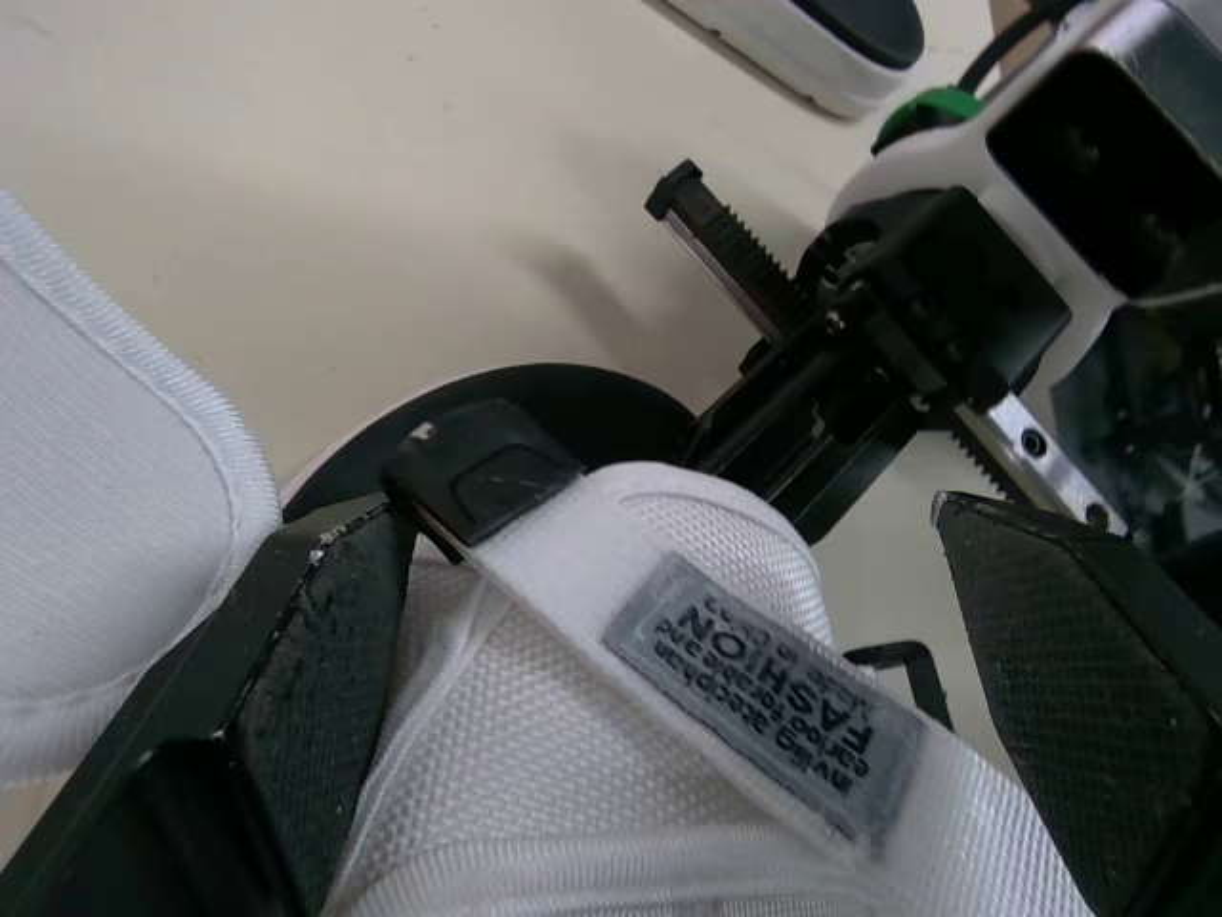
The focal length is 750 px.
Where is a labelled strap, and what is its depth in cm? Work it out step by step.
Location: (888, 797)
Edges: (734, 783), (834, 653)
Apparent size = √((834 - 734)² + (783 - 653)²) = 164 px
Real size ≈ 1.9 cm
Depth = focal length · real size / apparent size = 750 · 1.9 / 164 = 8.7 cm
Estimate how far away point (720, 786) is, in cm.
8.1
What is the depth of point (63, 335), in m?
0.079
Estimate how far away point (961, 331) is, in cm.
13.8
